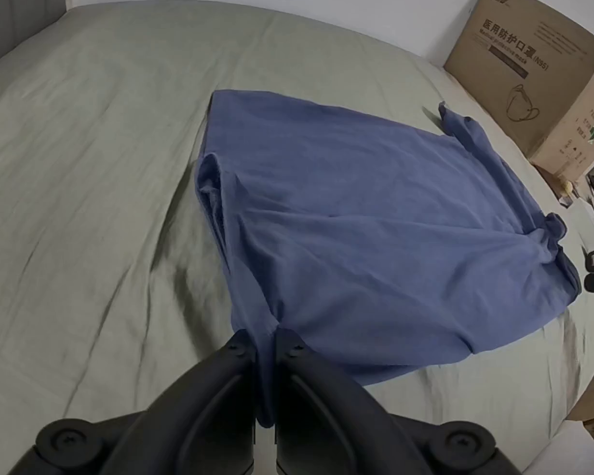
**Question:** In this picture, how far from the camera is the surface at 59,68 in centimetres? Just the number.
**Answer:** 27.1

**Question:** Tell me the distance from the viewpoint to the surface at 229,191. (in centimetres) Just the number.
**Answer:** 22.0

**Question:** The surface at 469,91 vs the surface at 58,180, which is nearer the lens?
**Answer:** surface at 58,180

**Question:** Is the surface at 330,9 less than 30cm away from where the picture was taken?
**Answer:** No

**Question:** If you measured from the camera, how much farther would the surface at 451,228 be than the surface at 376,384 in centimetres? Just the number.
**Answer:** 10.3

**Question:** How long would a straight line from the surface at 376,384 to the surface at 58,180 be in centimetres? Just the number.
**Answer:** 32.5

